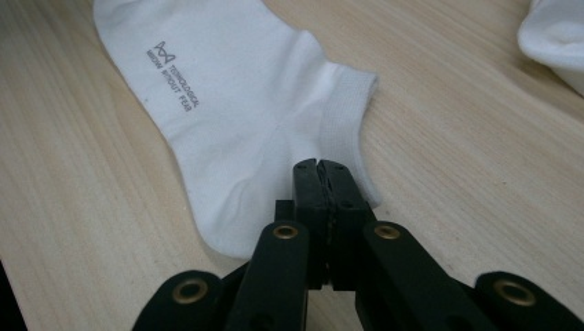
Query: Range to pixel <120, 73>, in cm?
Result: Roughly 14.6 cm from the viewpoint.
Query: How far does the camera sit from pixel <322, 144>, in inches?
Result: Roughly 4.0 in.
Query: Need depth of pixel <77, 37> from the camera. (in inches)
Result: Close to 6.2 in.
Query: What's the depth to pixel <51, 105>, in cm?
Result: The depth is 13.9 cm.
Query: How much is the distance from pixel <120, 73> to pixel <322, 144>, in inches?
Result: ~4.4 in
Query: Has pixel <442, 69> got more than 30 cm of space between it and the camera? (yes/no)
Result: No
